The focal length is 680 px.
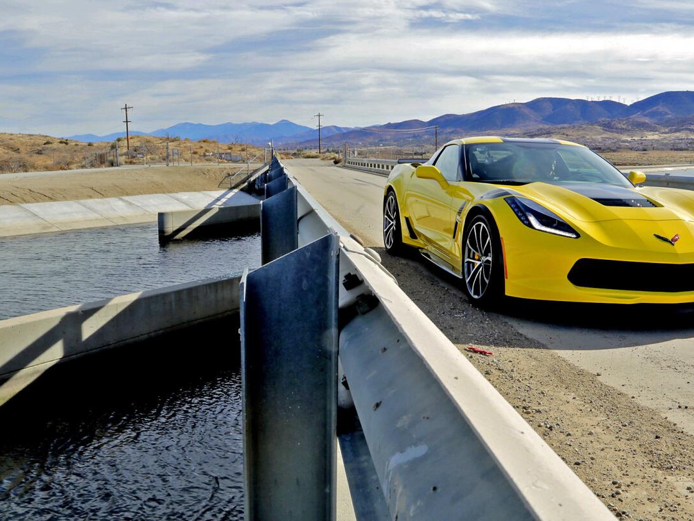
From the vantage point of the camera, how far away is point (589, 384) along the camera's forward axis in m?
3.92

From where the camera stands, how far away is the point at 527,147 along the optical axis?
7147mm

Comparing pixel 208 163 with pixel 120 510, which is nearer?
pixel 120 510

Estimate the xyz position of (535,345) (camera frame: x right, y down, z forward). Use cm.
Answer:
(132, 59, 474)

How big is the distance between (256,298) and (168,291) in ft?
19.5

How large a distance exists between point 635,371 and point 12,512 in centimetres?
409

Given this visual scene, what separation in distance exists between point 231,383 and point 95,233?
15000mm

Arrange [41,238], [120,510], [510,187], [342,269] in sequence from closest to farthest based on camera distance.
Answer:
1. [342,269]
2. [120,510]
3. [510,187]
4. [41,238]

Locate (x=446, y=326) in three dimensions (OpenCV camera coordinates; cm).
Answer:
(76, 50, 518)

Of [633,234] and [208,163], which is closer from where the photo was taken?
[633,234]

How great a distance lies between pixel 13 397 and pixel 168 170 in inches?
1294

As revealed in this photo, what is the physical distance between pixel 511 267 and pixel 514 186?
1.14m

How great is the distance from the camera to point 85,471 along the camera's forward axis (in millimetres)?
5025

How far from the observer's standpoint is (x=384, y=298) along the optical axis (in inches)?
78.2

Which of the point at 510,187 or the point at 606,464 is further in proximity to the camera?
the point at 510,187

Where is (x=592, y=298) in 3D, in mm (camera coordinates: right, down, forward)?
(1808, 281, 4998)

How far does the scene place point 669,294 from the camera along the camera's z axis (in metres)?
4.95

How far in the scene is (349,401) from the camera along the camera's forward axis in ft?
8.42

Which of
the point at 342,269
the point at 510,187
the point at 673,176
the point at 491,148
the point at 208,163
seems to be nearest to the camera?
the point at 342,269

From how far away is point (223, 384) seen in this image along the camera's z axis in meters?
7.01

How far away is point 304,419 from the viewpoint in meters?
2.21

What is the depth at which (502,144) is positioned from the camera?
23.3 ft

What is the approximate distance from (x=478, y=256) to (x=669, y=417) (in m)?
2.58
